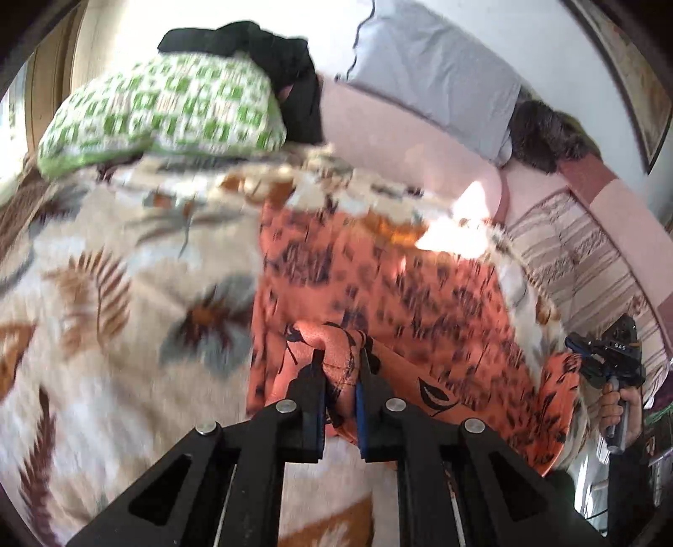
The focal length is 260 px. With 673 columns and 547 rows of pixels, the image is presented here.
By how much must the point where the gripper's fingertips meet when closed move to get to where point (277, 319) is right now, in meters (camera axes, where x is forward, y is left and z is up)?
(0.125, 0.059, 0.004)

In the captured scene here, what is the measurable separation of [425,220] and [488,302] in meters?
0.24

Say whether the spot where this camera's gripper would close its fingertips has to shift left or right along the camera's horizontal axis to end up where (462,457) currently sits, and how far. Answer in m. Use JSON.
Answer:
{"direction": "right", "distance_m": 0.037}

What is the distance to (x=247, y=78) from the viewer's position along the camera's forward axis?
0.33 metres

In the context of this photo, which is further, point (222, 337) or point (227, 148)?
point (227, 148)

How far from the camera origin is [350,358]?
0.370 ft

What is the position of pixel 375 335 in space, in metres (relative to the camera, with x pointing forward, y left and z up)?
(0.283, -0.045, -0.053)

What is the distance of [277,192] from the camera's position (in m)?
0.40

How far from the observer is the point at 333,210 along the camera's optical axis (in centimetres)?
43.1

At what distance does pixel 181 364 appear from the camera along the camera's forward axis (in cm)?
20.0

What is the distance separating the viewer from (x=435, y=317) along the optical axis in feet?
1.15

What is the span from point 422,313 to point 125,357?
1.180ft

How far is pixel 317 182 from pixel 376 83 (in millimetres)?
363

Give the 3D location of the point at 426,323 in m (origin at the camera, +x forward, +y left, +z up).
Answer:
(0.333, -0.123, -0.047)

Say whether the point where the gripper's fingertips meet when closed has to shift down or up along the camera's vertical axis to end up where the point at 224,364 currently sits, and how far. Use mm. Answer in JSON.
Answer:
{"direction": "down", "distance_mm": 37}

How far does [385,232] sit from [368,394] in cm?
39.3

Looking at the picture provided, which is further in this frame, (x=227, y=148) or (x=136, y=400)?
(x=227, y=148)

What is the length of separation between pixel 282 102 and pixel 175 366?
21.87 inches

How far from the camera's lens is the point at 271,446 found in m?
0.06

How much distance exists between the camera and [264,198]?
1.236 feet

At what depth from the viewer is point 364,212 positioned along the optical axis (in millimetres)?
465

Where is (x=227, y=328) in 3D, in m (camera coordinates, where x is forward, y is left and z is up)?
(0.242, 0.109, -0.040)

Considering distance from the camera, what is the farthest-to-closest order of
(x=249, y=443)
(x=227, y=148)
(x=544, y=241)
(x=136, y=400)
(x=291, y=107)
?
(x=544, y=241)
(x=291, y=107)
(x=227, y=148)
(x=136, y=400)
(x=249, y=443)

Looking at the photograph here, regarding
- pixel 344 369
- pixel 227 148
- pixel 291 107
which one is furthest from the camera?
pixel 291 107

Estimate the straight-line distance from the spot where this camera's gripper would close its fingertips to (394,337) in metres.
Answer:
0.18

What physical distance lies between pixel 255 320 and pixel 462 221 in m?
0.64
